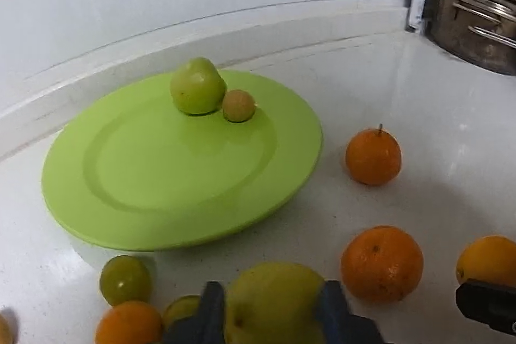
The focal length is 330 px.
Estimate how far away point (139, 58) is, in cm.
30.3
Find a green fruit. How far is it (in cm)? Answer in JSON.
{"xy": [198, 88], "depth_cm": 26.1}
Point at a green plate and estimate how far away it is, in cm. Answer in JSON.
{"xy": [135, 174], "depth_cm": 23.4}
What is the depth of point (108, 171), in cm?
23.5
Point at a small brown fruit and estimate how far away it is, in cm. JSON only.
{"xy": [238, 105], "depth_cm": 26.5}
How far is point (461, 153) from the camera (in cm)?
26.9
